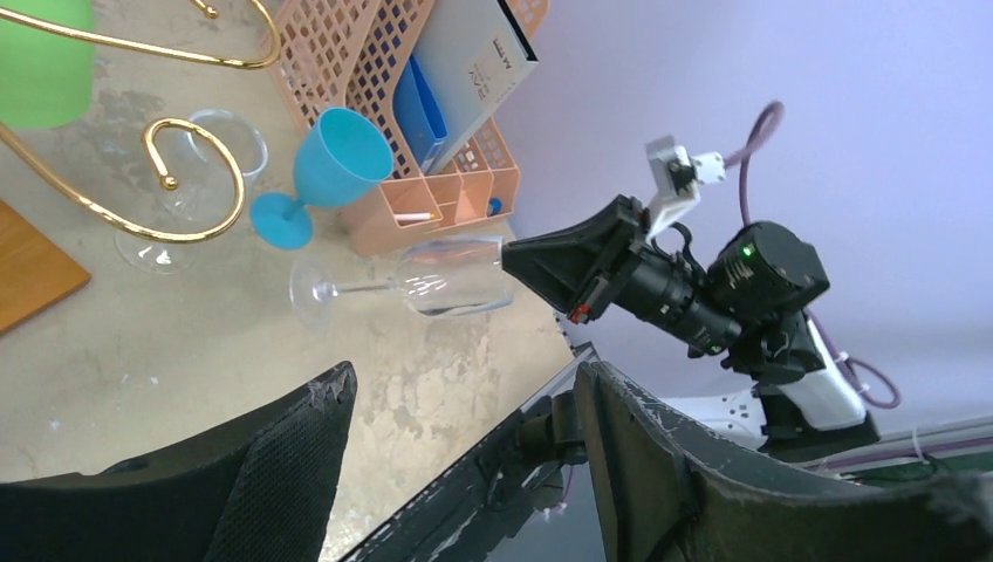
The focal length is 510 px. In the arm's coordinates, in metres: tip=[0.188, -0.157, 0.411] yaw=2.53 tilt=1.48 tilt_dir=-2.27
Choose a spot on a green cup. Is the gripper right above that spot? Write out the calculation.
Green cup: pixel (46, 61)
Where the gripper would land: (121, 531)
Gap right in the image ≈ -0.159 m
Gap up in the image ≈ 0.189 m
Image right, in the arm's axes = (cos(yaw), sin(yaw)) = (cos(2.53), sin(2.53)) = (-0.819, 0.574)
Image up, in the arm's axes = (-sin(yaw), cos(yaw)) = (-0.574, -0.819)
Move = gap right * image right + gap up * image up = -0.159 * (-0.819, 0.574) + 0.189 * (-0.574, -0.819) = (0.022, -0.246) m
New position = tip + move = (0.188, -0.157) + (0.022, -0.246) = (0.210, -0.403) m
Length of the move = sqrt(0.022^2 + (-0.246)^2) = 0.247 m
Lined up (within 0.02 m)? 0.247 >= 0.02, so no
